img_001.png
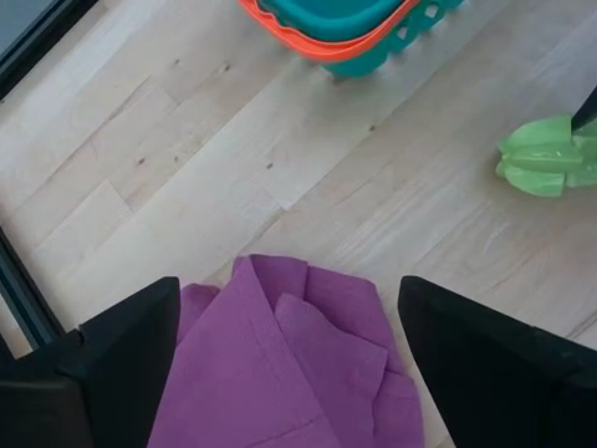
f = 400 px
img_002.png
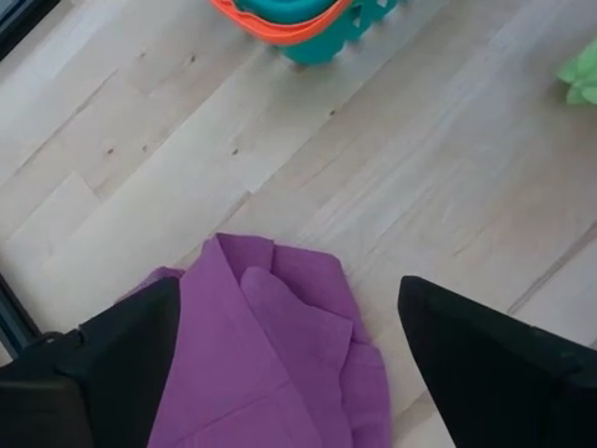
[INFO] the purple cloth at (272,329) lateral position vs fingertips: Left: 0.1 cm
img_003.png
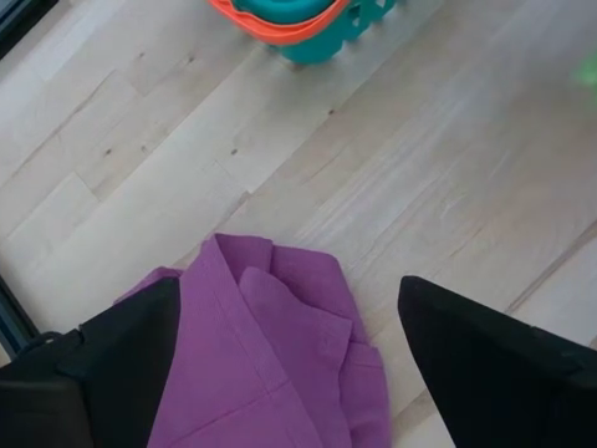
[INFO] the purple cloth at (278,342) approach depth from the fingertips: 10.3 cm
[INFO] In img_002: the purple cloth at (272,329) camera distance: 23.9 cm
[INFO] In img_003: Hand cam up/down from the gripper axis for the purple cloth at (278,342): Down
